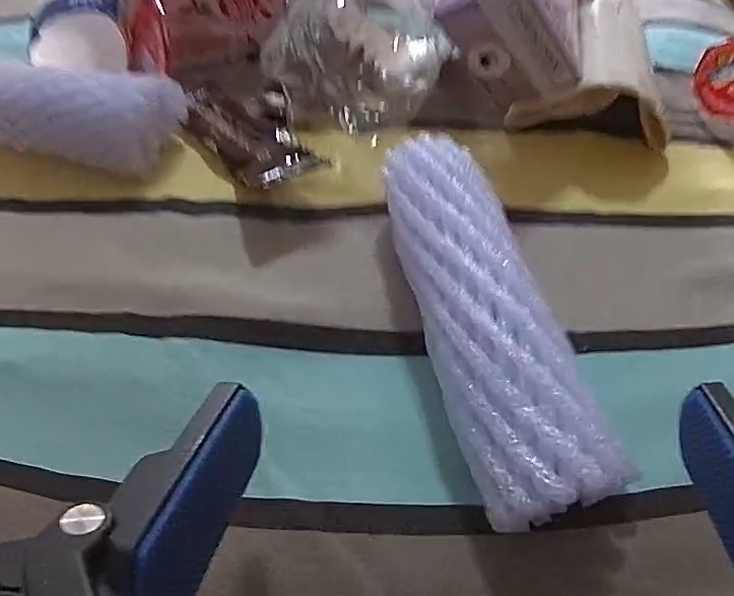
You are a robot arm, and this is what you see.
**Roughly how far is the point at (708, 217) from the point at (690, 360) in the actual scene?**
around 6.7 centimeters

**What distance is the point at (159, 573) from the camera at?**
around 7.7 centimeters

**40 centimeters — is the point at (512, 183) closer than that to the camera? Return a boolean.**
true

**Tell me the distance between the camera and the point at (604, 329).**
around 17.2 centimeters

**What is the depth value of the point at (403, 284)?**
around 18.4 centimeters

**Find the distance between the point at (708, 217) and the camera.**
around 20.0 centimeters

